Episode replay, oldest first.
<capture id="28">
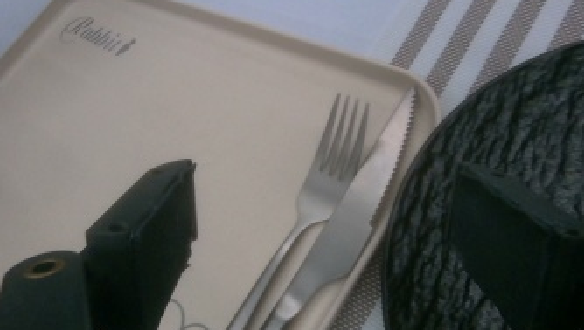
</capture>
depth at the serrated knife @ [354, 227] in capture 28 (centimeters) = 18
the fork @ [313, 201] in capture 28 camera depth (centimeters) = 19
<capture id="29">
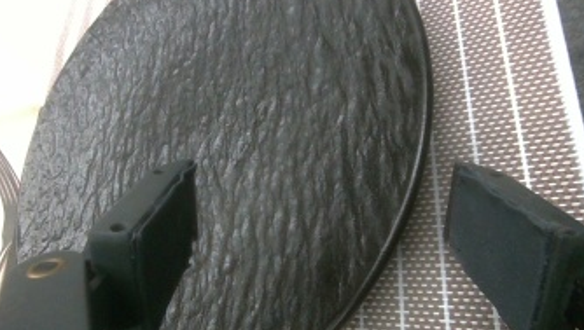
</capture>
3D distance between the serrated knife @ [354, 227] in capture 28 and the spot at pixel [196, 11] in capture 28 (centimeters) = 20
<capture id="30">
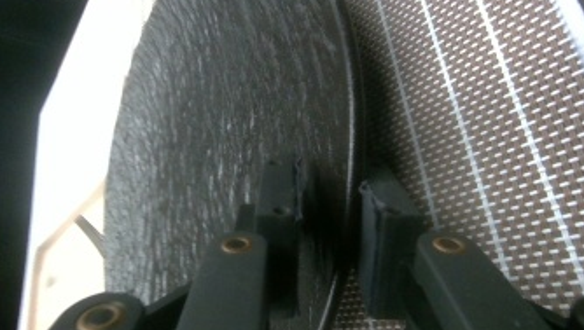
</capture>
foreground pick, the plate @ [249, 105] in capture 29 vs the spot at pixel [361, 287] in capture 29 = spot at pixel [361, 287] in capture 29
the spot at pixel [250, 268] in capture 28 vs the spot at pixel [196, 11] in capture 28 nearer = spot at pixel [250, 268] in capture 28
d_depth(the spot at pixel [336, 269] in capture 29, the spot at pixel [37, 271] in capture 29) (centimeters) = 5
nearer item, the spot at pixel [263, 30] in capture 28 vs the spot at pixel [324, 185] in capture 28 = spot at pixel [324, 185] in capture 28
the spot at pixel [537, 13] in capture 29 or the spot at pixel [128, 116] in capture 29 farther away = spot at pixel [128, 116] in capture 29
